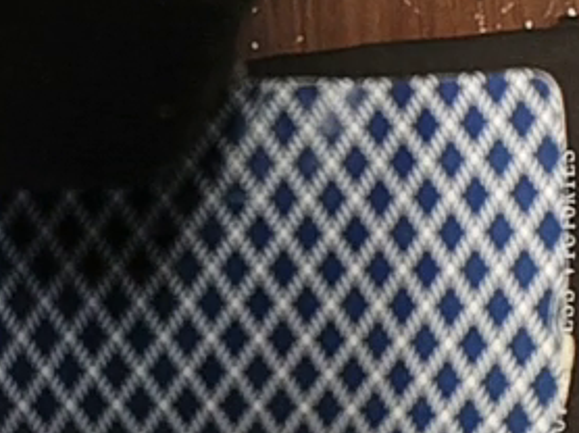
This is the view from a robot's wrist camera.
Q: Tell me the distance from the viewpoint to the spot at pixel (x=46, y=413).
A: 56 millimetres
Q: Tell me the distance from the viewpoint to the spot at pixel (x=519, y=180).
A: 55 millimetres
Q: Tell me the distance from the viewpoint to the spot at pixel (x=1, y=346).
A: 56 millimetres
Q: Tell me the distance from the viewpoint to the spot at pixel (x=523, y=17).
A: 298 millimetres
Q: Tell me the distance from the viewpoint to the spot at pixel (x=209, y=413).
A: 56 millimetres
Q: Tell me the distance from the viewpoint to the spot at pixel (x=540, y=128).
A: 55 millimetres
Q: How long would a straight line from the spot at pixel (x=417, y=288) to the spot at pixel (x=519, y=180) be?
A: 12 millimetres
